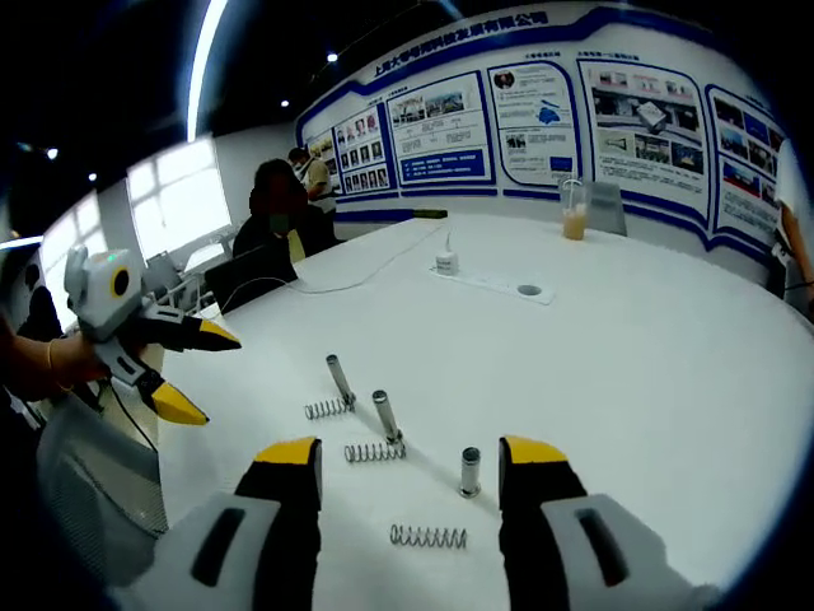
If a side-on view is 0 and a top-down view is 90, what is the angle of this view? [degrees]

28

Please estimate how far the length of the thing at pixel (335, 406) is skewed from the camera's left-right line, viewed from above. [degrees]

14

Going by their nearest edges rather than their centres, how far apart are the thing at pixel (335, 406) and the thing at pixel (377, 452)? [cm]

4.8

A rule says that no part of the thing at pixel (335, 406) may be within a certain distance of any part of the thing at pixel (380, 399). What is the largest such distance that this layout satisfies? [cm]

5.8

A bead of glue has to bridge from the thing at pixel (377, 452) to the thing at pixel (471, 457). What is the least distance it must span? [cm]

5.7

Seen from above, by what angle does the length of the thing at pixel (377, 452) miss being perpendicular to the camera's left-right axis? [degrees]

86

